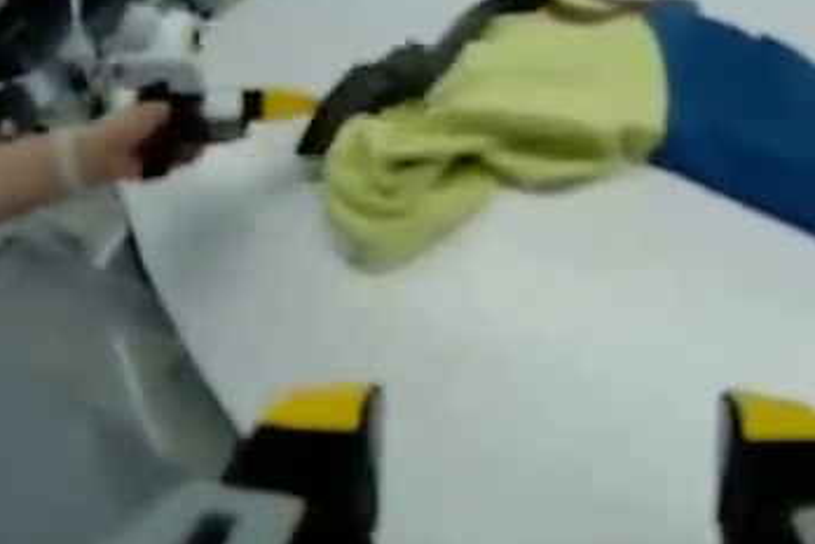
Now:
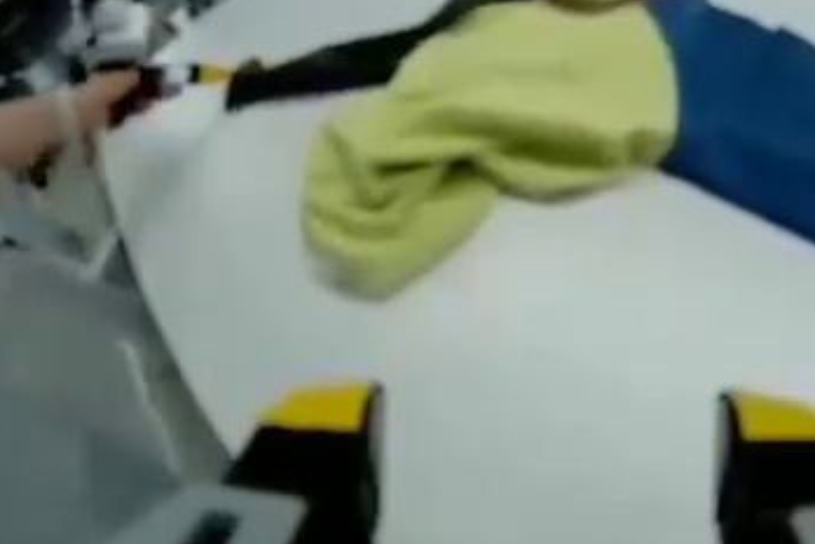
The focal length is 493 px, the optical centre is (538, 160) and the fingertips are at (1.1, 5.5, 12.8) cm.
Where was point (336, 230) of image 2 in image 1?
[348, 213]
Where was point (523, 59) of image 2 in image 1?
[527, 66]
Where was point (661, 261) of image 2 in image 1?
[649, 244]
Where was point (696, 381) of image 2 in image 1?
[689, 370]
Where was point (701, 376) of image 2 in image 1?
[693, 366]
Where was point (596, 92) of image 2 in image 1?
[592, 94]
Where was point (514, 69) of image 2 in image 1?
[518, 74]
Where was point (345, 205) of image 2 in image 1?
[361, 191]
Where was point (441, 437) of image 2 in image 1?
[442, 425]
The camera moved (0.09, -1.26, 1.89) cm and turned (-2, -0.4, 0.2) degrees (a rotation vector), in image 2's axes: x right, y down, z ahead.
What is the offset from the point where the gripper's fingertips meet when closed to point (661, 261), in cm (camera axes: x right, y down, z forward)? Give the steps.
Match in image 1: (649, 244)
Lens distortion: small
Without the rotation = (649, 244) rotated by (2, 0.4, -0.2) degrees = (652, 226)
Parallax in y = 226 - 261 = -35 px
Pixels from centre = 226 - 160 = 66 px
Depth = (focal length × move down - pixels from centre × move ahead) / parallax = (493 × (-1.26) - 66 × 1.89) / (-35) = (-621.18 - 124.74) / (-35) = -745.92 / (-35) = 21.3 cm
Right of the camera ≈ 5.5 cm
Down from the camera ≈ 4.5 cm
Offset = (right, down, depth) - fingertips = (5.5, 4.5, 21.3) - (1.1, 5.5, 12.8) = (4.4, -1.0, 8.5) cm
If I closed now, would that point be between the fingertips? no
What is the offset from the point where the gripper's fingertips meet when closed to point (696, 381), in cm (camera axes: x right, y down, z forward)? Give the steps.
Match in image 1: (689, 370)
Lens distortion: too large to triangulate
Depth ≈ 17.4 cm
Right of the camera ≈ 6.3 cm
Down from the camera ≈ 8.7 cm
Offset = (right, down, depth) - fingertips = (6.3, 8.7, 17.4) - (1.1, 5.5, 12.8) = (5.2, 3.2, 4.6) cm
If I closed now, would that point be between the fingertips? no
